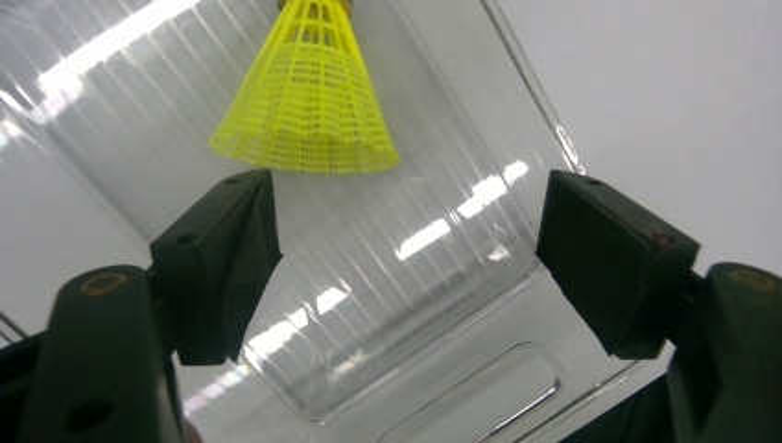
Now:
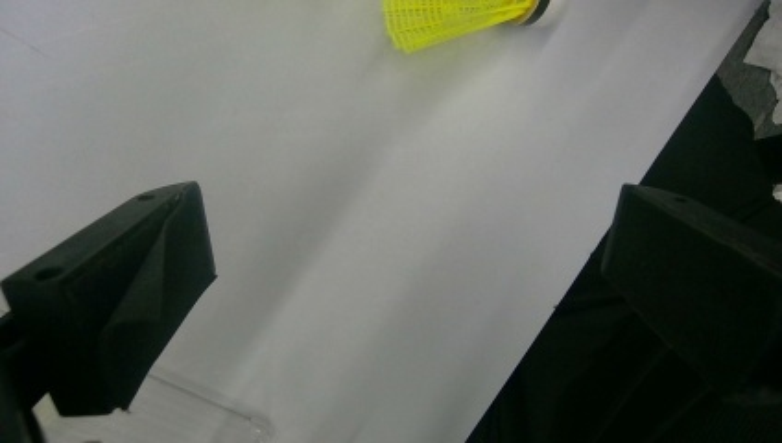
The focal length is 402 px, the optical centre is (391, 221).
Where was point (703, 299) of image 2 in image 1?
on the gripper
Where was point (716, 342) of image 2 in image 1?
on the gripper
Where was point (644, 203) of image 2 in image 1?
on the gripper
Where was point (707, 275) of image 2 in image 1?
on the gripper
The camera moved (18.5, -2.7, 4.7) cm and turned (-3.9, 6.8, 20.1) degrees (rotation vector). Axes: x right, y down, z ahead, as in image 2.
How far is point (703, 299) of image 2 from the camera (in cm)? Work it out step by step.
Match in image 1: it moves with the camera, so can't triangulate
Depth ≈ 7.3 cm
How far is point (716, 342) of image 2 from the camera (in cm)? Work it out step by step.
Match in image 1: it moves with the camera, so can't triangulate
Depth ≈ 7.1 cm
